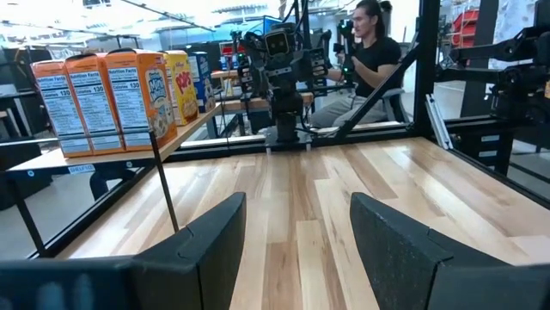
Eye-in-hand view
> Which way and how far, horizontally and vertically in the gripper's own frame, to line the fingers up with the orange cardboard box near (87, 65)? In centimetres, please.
23.5 cm left; 4.7 cm up
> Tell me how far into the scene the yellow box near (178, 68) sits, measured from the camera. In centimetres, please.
Roughly 48.2 cm
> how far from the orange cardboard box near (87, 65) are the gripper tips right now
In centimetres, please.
Roughly 34.2 cm
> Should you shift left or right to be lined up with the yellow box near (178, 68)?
Left
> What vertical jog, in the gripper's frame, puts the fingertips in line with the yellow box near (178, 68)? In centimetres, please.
3.6 cm up
